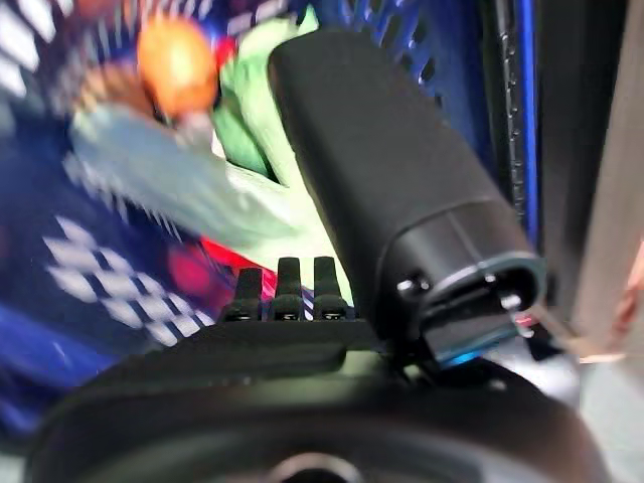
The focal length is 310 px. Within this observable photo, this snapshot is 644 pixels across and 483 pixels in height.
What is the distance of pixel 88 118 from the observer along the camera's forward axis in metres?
0.260

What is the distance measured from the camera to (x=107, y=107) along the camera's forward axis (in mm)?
268

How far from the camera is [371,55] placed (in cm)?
7.8

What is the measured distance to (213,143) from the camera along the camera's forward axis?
12.56 inches

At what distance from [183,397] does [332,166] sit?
5.0 centimetres

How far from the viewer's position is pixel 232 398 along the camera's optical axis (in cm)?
4.7

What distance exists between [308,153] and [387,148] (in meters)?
0.019

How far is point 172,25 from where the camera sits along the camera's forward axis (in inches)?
10.37

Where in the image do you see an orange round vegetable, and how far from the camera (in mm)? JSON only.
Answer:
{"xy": [175, 60], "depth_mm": 273}

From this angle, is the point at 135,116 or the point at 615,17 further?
the point at 135,116

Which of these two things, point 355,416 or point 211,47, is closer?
point 355,416

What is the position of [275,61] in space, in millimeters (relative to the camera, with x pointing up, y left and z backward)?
(50, 12, -87)

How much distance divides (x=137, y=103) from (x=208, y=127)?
0.065 meters

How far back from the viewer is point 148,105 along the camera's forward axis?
29.3cm

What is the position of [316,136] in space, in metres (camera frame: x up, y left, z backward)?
(0.023, 0.001, -0.069)

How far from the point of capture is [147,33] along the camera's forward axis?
26.1cm

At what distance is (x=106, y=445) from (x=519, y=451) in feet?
0.187

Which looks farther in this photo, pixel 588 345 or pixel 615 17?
pixel 588 345
